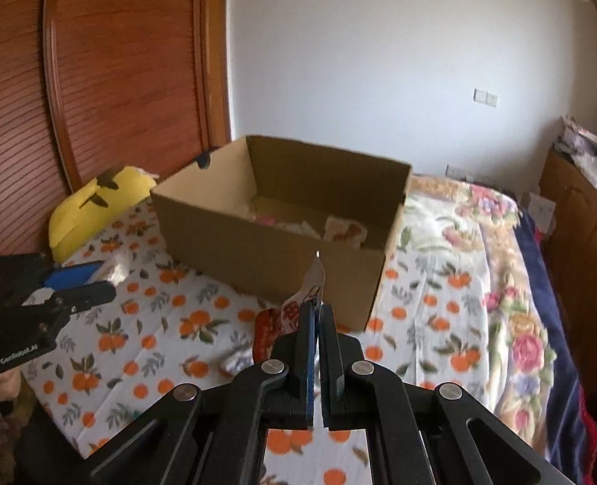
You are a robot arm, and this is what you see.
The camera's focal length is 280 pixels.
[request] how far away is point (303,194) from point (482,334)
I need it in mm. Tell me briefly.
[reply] Roughly 377 mm in a straight line.
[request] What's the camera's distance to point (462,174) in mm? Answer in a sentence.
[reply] It's about 1785 mm away.
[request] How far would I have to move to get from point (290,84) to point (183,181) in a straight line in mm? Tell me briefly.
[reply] Looks like 1870 mm.
